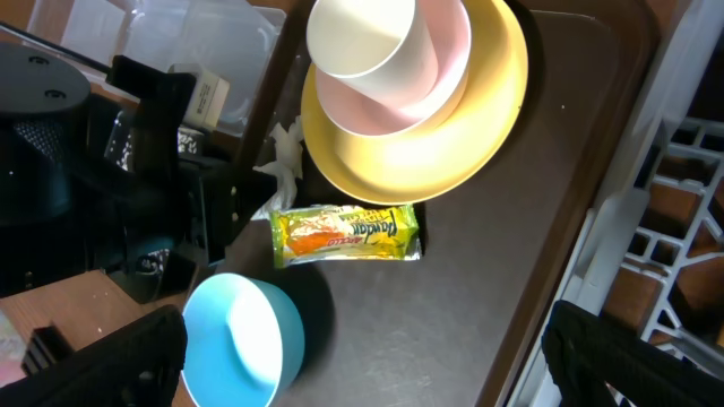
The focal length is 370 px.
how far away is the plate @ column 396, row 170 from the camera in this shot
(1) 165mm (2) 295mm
2
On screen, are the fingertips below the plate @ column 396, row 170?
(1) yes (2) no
1
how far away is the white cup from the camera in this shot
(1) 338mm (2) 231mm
2
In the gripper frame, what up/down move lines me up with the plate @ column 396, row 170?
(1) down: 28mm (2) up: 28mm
1
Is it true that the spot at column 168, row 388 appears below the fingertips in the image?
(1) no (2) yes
2
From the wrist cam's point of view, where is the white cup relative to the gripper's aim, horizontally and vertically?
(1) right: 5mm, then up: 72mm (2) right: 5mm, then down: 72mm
1
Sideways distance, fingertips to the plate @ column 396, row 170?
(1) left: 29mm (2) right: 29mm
2
